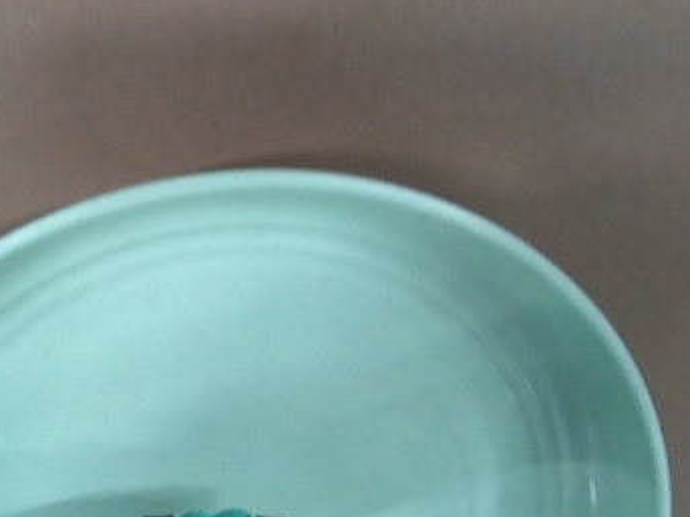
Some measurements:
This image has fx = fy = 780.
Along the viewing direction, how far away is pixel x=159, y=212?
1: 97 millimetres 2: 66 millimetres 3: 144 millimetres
3

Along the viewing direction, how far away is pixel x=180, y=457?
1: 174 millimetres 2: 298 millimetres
1

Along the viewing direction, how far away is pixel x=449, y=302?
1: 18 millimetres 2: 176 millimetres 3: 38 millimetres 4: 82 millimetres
2

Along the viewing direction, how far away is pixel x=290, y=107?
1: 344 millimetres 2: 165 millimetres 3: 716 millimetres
2

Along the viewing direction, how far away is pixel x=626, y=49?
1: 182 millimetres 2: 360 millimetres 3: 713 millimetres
1

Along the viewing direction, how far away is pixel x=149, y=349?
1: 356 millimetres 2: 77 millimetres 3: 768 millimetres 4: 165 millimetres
4

